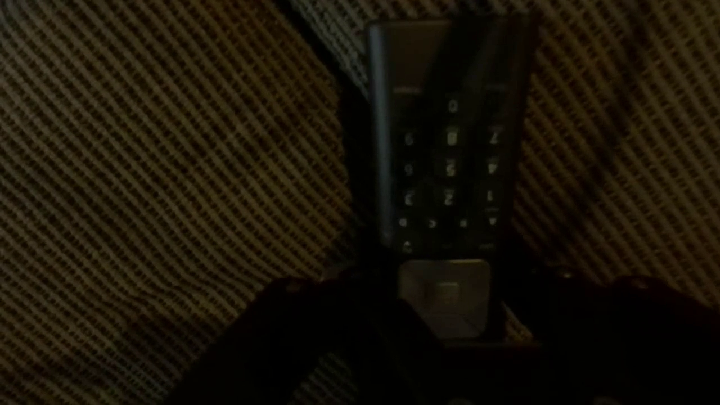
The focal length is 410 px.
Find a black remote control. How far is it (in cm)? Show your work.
Position in the image: (448, 65)
Endpoints: (375, 141), (520, 136)
Size in pixels = √((520 − 375)² + (141 − 136)²) = 145 px
Physical size ≈ 4.4 cm
Distance from the camera = focal length × physical size / size in pixels = 410 × 4.4 / 145 = 12.4 cm
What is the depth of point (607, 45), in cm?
14.4
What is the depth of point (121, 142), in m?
0.155
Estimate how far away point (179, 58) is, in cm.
15.1
